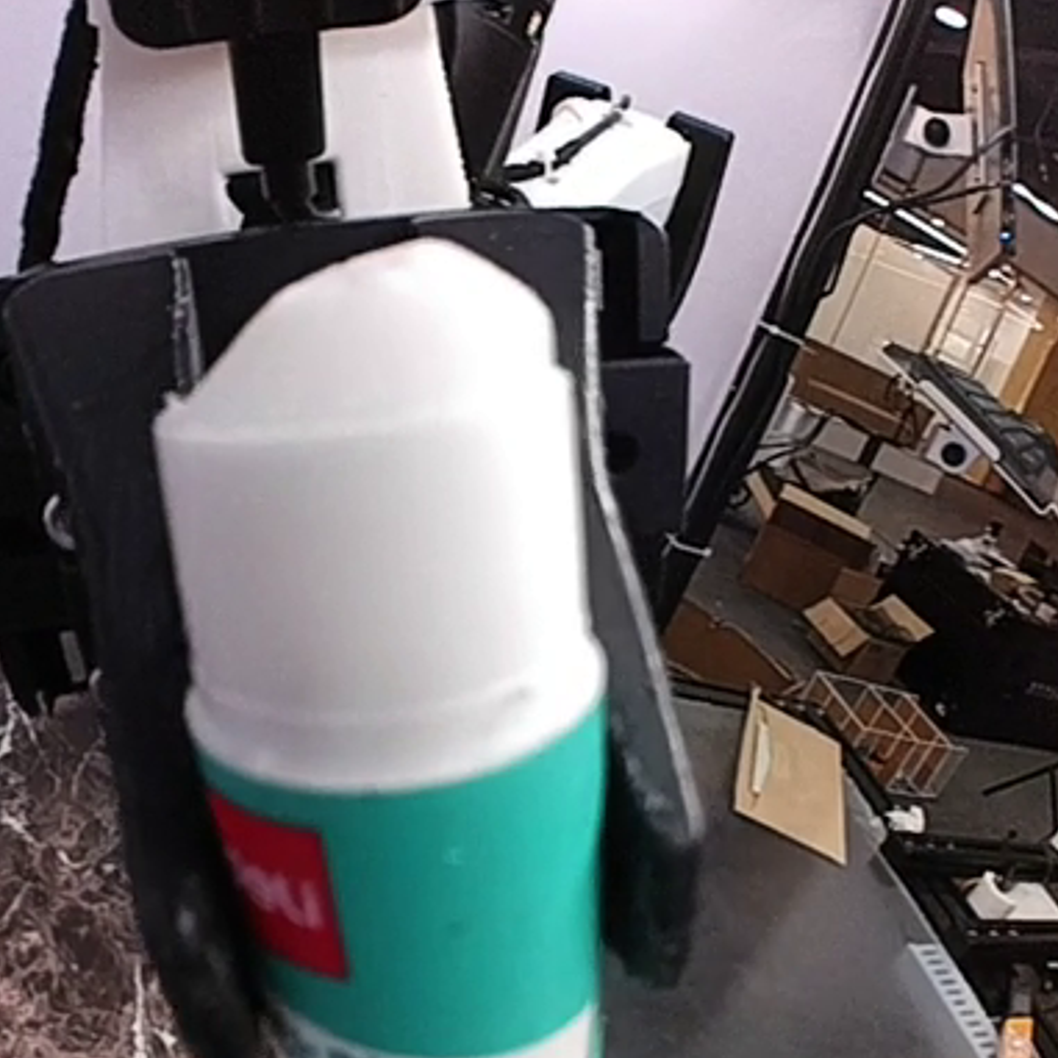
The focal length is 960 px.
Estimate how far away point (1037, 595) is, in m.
3.267
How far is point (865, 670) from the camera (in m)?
3.330
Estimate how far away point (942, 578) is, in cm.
338.3
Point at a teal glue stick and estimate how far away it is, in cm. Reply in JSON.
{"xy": [370, 467], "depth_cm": 4.2}
